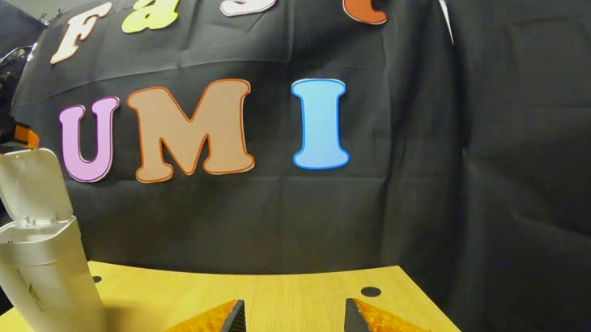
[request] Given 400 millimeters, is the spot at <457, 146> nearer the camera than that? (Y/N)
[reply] N
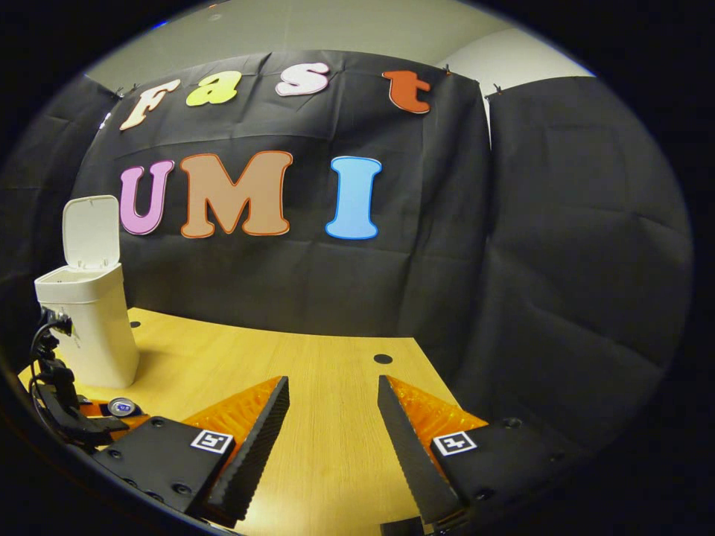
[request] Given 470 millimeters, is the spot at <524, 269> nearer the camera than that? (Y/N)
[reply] N
